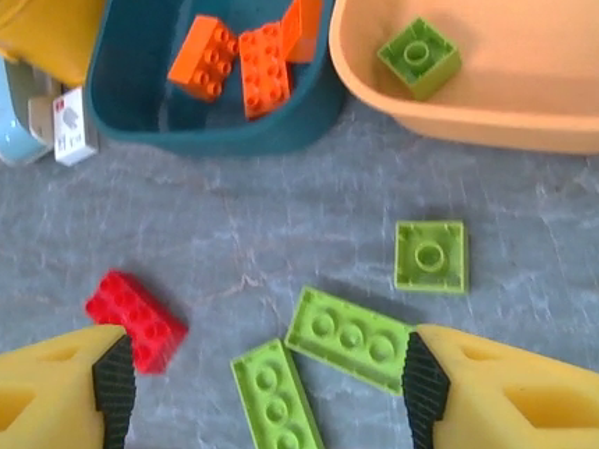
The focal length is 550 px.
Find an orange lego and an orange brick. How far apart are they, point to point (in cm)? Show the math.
Orange lego: at (202, 66), depth ~ 35.6 cm
Orange brick: at (265, 87), depth ~ 34.8 cm
Offset across the image ~ 4.3 cm
Depth offset = 35.6 - 34.8 = 0.8 cm
Straight-line distance = sqrt(offset across the image**2 + depth offset**2) = sqrt(4.3**2 + 0.8**2) = 4.4 cm
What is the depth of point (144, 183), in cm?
38.2
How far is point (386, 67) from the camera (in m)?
0.305
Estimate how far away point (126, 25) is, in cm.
37.5
